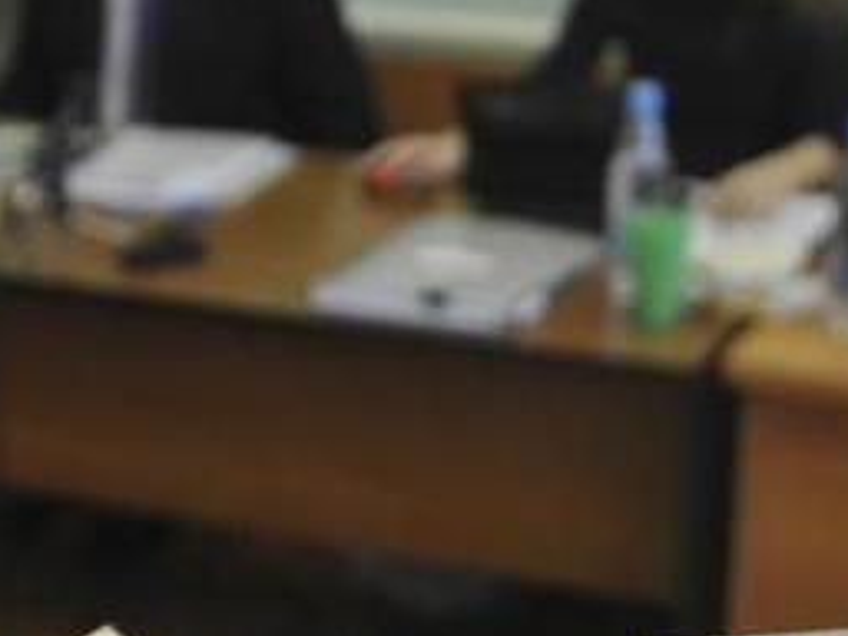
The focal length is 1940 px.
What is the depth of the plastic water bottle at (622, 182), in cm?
225.0
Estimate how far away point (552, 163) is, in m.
2.40
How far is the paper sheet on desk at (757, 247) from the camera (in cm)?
231.1
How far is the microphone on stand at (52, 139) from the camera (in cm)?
244.5
